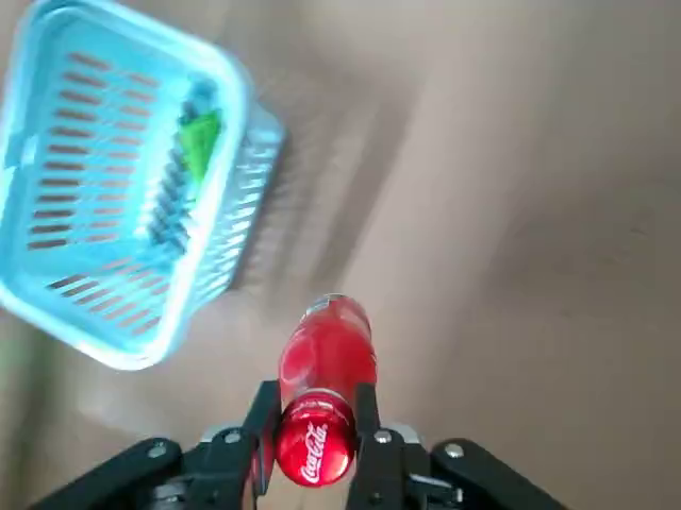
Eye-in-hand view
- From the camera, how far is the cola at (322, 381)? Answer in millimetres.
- Around 154 millimetres
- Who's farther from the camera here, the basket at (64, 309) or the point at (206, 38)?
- The point at (206, 38)
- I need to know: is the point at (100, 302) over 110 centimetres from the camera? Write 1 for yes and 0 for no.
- 0
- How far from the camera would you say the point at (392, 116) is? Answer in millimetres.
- Around 483 millimetres
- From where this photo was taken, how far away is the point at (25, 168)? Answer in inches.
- Around 16.4 inches
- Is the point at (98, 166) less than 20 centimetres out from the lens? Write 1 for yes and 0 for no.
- 0
